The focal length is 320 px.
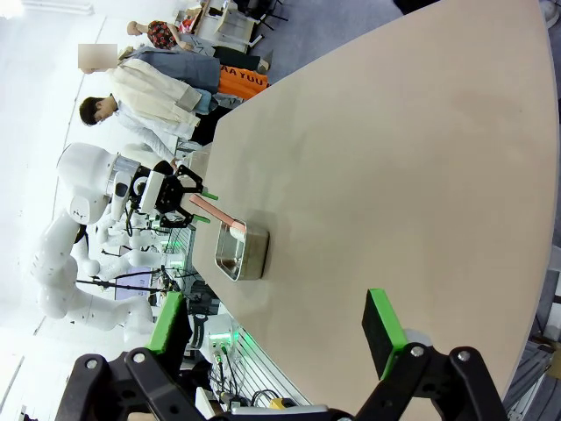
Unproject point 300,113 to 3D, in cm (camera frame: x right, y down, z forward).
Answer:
(3.7, -20.9, 62.1)

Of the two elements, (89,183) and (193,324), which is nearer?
(89,183)

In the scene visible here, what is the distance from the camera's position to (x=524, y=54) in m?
0.221

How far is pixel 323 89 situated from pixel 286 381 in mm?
707

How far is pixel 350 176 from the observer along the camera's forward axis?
0.454 metres

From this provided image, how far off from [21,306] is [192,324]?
5.408 m

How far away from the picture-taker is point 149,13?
14.067ft

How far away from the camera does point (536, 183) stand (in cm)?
21.5

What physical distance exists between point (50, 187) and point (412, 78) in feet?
18.285

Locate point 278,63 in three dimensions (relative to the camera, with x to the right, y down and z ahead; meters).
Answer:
(-0.040, -1.654, 3.169)

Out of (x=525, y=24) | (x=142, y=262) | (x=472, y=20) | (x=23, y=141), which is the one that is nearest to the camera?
(x=525, y=24)

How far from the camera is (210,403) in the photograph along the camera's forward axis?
1.174 meters

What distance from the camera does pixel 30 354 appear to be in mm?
3261

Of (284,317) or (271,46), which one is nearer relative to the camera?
(284,317)

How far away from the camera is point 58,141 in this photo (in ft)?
13.753

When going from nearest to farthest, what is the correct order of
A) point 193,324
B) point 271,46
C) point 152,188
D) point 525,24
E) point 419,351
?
point 419,351 → point 525,24 → point 152,188 → point 193,324 → point 271,46

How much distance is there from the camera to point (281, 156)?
0.663m

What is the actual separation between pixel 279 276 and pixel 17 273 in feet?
19.045

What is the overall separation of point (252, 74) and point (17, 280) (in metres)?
5.284

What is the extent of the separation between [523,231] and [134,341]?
108.7cm

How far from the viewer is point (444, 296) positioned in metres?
0.285

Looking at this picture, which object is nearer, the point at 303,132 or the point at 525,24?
the point at 525,24

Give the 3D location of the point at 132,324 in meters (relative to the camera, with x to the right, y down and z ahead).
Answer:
(-0.499, 0.363, 0.941)
